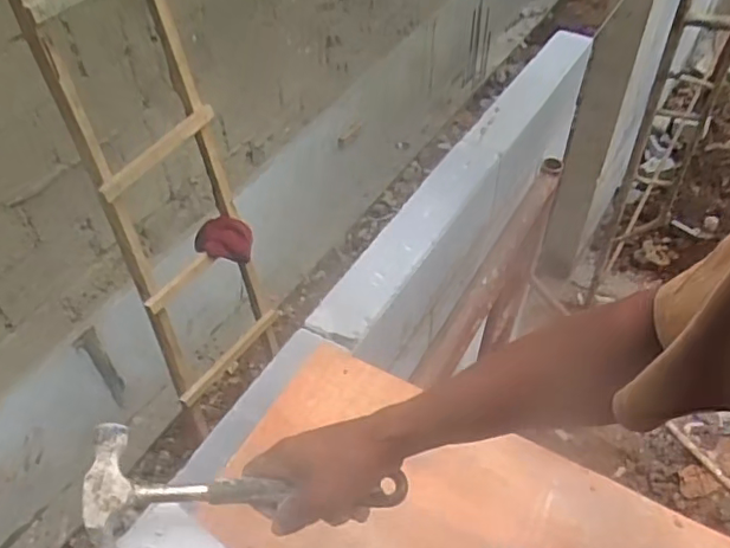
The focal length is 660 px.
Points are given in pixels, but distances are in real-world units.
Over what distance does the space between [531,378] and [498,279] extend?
0.698m

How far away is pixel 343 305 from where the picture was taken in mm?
1202

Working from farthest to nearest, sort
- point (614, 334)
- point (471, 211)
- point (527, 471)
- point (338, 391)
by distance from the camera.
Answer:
point (471, 211) → point (338, 391) → point (527, 471) → point (614, 334)

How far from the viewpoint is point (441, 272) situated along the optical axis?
53.02 inches

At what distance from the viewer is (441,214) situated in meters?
1.395

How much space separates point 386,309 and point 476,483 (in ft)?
1.734

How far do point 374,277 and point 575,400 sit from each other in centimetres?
78.4

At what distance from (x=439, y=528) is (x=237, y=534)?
232 millimetres

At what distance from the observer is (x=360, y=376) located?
88.0 cm

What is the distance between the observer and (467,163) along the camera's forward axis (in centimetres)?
144.7

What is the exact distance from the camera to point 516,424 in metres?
0.499

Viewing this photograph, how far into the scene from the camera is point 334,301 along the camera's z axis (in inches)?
46.78

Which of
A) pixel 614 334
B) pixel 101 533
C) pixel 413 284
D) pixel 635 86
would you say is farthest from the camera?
pixel 635 86

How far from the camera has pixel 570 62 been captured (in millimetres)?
1739

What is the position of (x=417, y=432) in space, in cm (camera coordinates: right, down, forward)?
(4.1, 12.3, 50.4)

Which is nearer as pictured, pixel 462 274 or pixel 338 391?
pixel 338 391

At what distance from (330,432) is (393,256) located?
77.3cm

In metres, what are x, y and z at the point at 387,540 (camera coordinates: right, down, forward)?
(0.025, 0.300, 0.722)

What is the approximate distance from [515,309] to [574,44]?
72.1 cm

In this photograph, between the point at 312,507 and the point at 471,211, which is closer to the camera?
the point at 312,507

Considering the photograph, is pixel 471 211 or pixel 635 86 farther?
pixel 635 86

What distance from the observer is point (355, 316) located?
48.03 inches

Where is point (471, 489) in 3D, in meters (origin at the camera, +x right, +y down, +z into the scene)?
(0.128, 0.258, 0.770)
